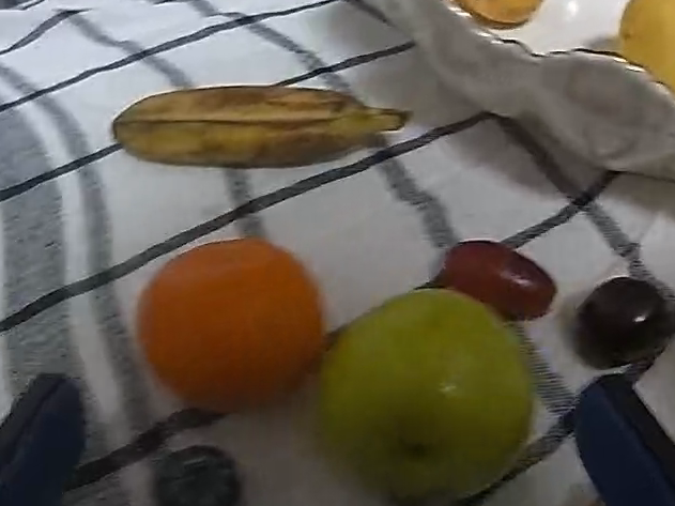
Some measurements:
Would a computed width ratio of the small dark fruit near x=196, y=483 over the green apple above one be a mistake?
yes
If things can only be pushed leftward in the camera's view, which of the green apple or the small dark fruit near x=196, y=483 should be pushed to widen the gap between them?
the small dark fruit
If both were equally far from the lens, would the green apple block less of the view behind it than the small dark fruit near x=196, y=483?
no
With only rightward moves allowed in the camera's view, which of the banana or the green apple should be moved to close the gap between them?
the banana
